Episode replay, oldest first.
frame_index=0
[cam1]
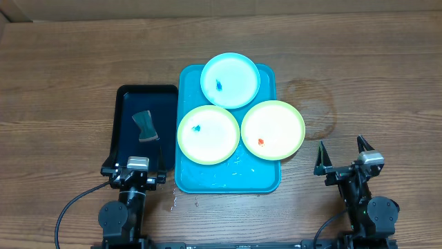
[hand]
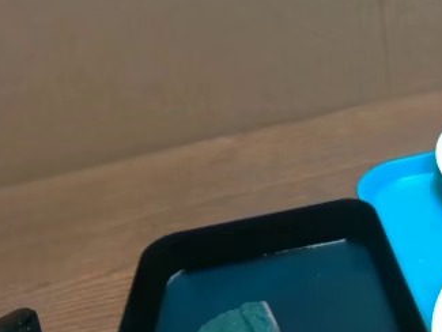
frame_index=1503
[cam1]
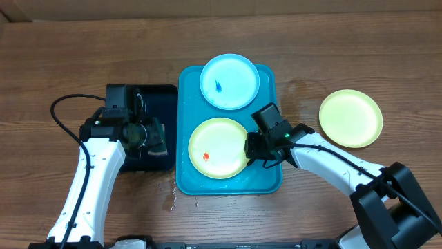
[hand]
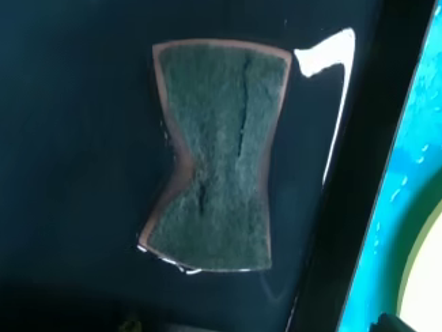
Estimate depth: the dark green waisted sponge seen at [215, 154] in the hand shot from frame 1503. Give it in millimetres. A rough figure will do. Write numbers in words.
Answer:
One hundred seventy-eight millimetres
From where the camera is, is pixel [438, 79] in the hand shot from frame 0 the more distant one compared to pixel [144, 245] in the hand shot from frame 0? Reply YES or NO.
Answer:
YES
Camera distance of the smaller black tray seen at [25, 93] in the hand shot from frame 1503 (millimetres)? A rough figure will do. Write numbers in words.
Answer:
One hundred eighty-eight millimetres
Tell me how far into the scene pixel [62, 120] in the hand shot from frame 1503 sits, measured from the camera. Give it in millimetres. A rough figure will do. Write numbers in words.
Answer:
One hundred ninety millimetres
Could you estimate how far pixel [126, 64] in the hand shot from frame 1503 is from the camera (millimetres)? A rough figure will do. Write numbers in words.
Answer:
One hundred eighty-nine millimetres
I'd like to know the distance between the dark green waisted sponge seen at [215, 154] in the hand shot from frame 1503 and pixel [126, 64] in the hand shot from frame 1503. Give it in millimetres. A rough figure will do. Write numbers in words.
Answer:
Fifty-three millimetres
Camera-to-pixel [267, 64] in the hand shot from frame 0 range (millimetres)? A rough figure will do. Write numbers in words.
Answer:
Five hundred ninety-one millimetres
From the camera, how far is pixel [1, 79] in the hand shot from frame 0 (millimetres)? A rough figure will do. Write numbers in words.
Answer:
Six hundred twenty-eight millimetres
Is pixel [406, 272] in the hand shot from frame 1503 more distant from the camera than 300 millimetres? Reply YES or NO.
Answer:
NO
